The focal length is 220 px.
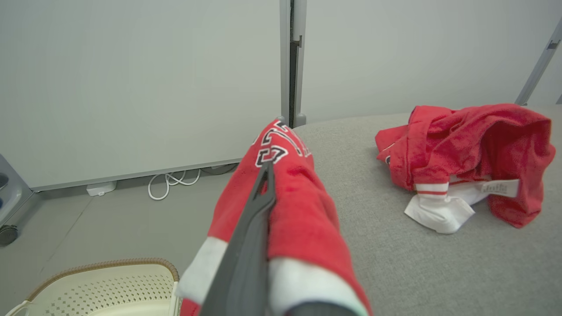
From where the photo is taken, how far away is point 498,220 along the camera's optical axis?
24.0 cm

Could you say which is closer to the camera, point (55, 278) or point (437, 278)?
point (437, 278)

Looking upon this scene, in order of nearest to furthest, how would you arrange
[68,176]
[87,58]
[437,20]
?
[87,58] → [437,20] → [68,176]

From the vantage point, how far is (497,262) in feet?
0.675

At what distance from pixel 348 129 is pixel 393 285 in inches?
12.31

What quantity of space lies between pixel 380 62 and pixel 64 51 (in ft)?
3.113

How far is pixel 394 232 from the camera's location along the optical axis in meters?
0.245

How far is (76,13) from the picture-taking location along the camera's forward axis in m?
0.500

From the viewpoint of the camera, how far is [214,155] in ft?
2.689

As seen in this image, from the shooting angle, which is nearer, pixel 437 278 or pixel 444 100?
pixel 437 278

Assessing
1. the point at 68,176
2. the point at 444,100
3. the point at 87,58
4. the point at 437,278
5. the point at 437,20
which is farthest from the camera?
the point at 444,100

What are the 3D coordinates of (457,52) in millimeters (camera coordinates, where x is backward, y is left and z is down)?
(-746, -652, -381)

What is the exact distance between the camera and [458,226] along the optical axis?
0.227 metres

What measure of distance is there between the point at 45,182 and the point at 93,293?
0.558m

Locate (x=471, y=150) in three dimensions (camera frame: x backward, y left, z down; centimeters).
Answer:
(-20.9, -19.6, -0.7)

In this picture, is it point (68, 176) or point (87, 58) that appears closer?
point (87, 58)

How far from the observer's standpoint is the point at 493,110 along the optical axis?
0.198 m

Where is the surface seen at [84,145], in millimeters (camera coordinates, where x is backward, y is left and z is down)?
(-690, 644, -38)

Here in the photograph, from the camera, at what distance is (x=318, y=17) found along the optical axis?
2.043 ft

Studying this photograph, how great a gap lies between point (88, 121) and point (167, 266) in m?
0.547

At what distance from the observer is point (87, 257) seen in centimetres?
60.2

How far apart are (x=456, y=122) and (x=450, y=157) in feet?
0.161

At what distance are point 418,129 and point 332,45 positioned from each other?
0.523 m
